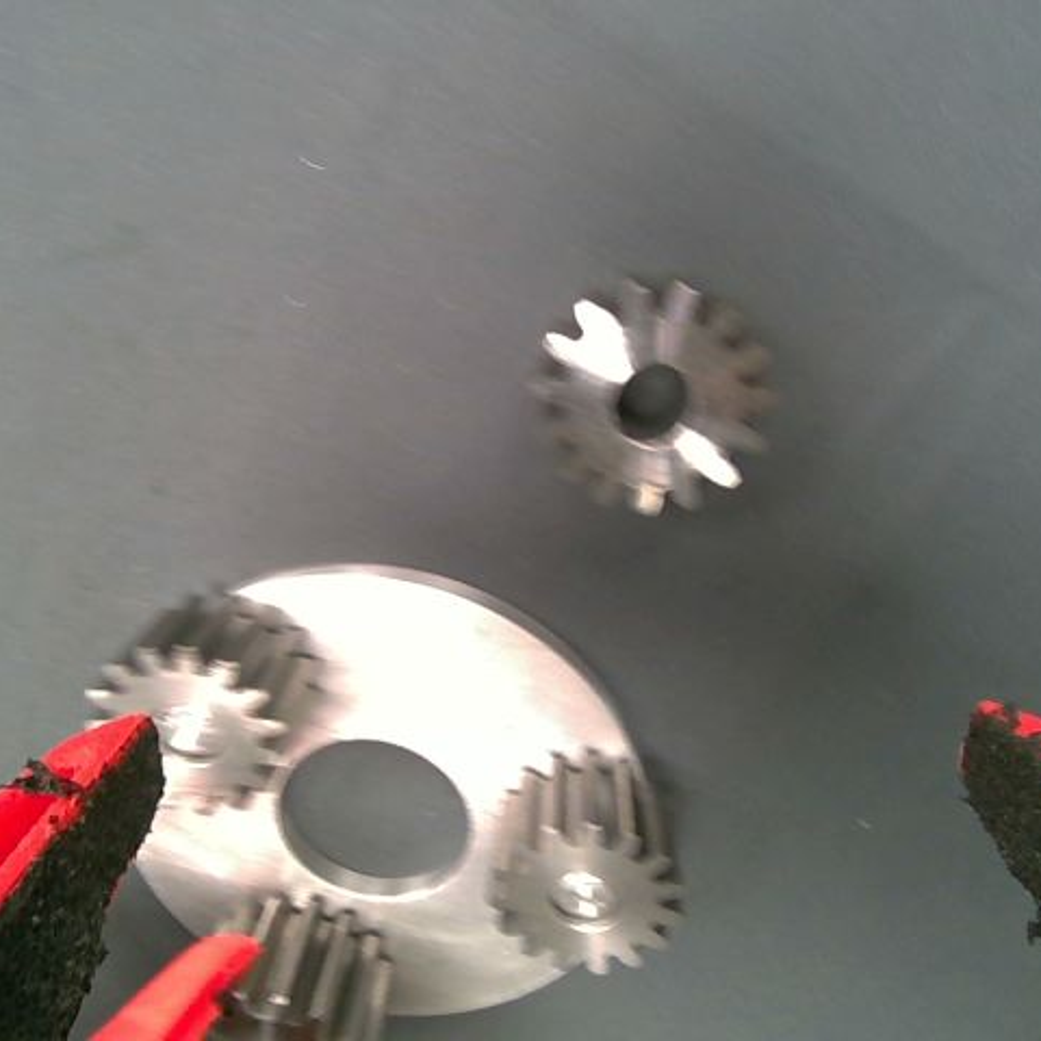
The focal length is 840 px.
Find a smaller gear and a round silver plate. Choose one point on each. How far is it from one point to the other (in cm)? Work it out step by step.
Smaller gear: at (220, 666), depth ≈ 17.3 cm
Round silver plate: at (437, 671), depth ≈ 18.8 cm
Offset across the image ≈ 4.4 cm
Depth offset = 18.8 − 17.3 = 1.5 cm
Total distance = √(offset across the image² + depth offset²) = √(4.4² + 1.5²) = 4.6 cm
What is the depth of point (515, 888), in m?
0.183
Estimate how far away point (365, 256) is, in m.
0.166
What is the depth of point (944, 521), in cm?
17.6
